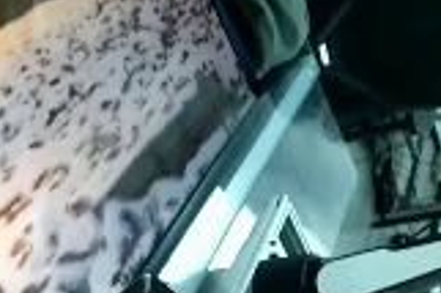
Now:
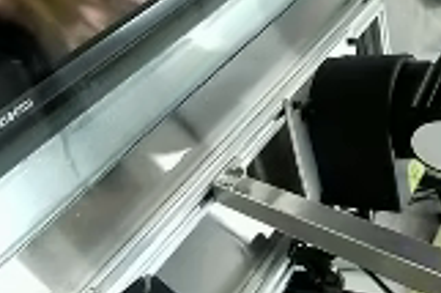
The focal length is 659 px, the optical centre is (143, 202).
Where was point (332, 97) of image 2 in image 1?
[268, 292]
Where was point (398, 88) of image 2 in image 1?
[309, 280]
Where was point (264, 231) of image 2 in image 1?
out of view
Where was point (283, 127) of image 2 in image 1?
out of view
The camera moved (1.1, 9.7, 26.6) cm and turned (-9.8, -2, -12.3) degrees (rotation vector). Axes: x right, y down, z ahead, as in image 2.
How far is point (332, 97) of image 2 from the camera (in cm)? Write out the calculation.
In image 1: (268, 292)
Lens distortion: small
With the camera's turn undone = (268, 292) rotated by (9.8, 2, 12.3) degrees = (280, 207)
Disparity in y = 207 - 97 = 110 px
Pixels from centre = 207 - 202 = 5 px
Depth = (focal length · move down - pixels from centre · move ahead) / disparity = (659 · 9.7 - 5 · 26.6) / 110 = (6392.3 - 133) / 110 = 6259.3 / 110 = 56.9 cm
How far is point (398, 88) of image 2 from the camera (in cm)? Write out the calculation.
In image 1: (309, 280)
Lens distortion: small
With the camera's turn undone = (309, 280) rotated by (9.8, 2, 12.3) degrees = (323, 204)
Disparity in y = 204 - 88 = 116 px
Pixels from centre = 204 - 202 = 2 px
Depth = (focal length · move down - pixels from centre · move ahead) / disparity = (659 · 9.7 - 2 · 26.6) / 116 = (6392.3 - 53.2) / 116 = 6339.1 / 116 = 54.6 cm
